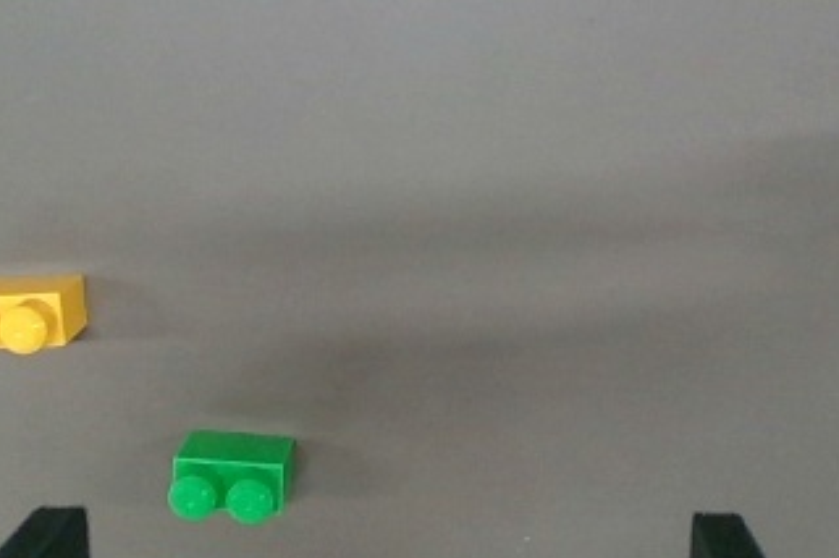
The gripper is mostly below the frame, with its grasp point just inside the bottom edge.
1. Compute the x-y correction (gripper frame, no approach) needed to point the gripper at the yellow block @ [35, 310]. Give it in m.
Move the gripper 0.221 m left and 0.059 m down.
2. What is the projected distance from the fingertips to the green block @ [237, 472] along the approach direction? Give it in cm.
39.3 cm from the fingertips.
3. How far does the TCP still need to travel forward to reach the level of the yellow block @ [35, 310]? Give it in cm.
38.4 cm more.
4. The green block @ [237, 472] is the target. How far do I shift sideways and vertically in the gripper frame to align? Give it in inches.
Aligning the claw with the green block @ [237, 472] in gripper coordinates takes 4.5 in left and 6.1 in down.
